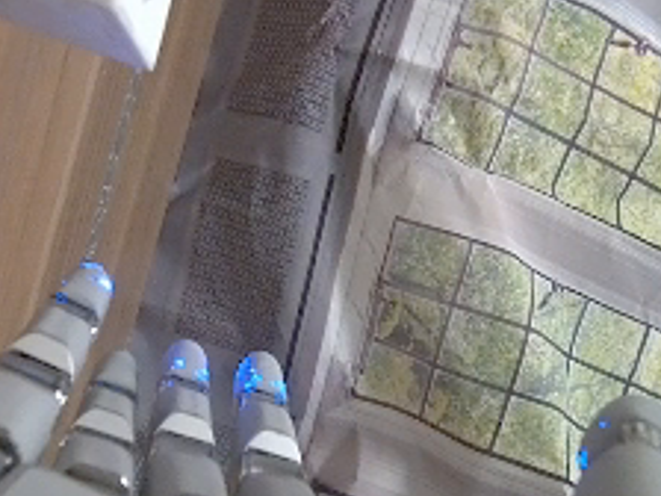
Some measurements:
Question: Give me the depth of the spot at (x=19, y=19). Roughly is fine.
Answer: ~17 cm

Question: The spot at (x=659, y=296) — depth? Roughly is fine.
Answer: ~67 cm

Question: If I'm looking through this camera, how far away is the spot at (x=314, y=426)? Roughly is fine.
Answer: ~63 cm

Question: Can you measure the spot at (x=550, y=246) to the spot at (x=314, y=426)? Roughly is fine.
Answer: ~27 cm

Question: Which object, the spot at (x=51, y=45) or the spot at (x=550, y=246), has more distance to the camera?
Answer: the spot at (x=550, y=246)

Question: So is the spot at (x=308, y=234) further from the camera than 50 cm, would you say? Write 1 for yes and 0 for no.
Answer: 1

